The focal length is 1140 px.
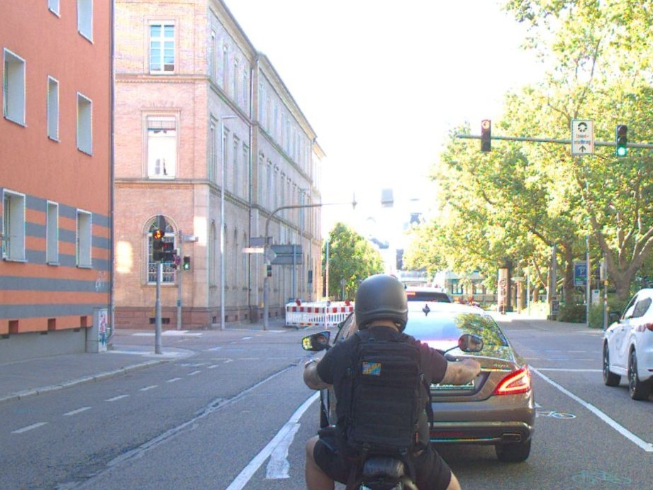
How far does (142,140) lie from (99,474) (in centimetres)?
3993

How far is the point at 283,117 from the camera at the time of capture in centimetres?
7384

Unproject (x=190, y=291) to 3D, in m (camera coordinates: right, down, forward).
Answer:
(-5.68, 1.89, 48.90)

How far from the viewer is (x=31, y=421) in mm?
14791

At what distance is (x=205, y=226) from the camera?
4892 cm

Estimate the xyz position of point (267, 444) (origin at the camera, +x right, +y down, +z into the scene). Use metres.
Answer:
(-0.62, 2.00, 12.12)

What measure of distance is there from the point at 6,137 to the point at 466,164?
174 feet

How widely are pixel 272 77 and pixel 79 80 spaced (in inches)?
1480

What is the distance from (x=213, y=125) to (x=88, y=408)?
35.3m

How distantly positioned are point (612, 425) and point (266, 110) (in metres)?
53.5

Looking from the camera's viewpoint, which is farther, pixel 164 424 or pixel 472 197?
pixel 472 197

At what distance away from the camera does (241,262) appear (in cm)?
5788

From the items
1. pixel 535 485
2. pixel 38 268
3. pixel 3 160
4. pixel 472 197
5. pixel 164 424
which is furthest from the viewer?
pixel 472 197

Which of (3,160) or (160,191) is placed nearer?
(3,160)

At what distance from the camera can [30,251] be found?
2543cm

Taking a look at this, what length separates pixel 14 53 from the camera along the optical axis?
2463 cm

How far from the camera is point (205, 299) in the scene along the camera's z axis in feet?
160

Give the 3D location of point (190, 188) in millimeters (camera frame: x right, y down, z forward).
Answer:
(-5664, -2265, 49098)

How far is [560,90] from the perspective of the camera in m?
51.9

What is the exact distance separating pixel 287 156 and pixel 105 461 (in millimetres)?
64201

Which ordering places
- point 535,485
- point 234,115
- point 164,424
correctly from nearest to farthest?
point 535,485, point 164,424, point 234,115

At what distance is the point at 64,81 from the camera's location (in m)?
27.9
